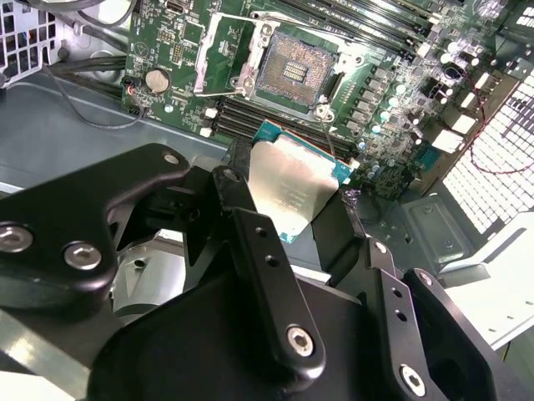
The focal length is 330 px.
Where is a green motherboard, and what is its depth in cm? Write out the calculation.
Location: (342, 70)
Opposite edges: (123, 99), (454, 99)
Size in the image = 454 - 123 = 331 px
Physical size: about 30.6 cm
Depth = focal length * physical size / size in the image = 330 * 30.6 / 331 = 30.5 cm
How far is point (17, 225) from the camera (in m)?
0.06
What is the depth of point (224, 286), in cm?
7.6
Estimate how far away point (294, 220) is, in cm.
15.0
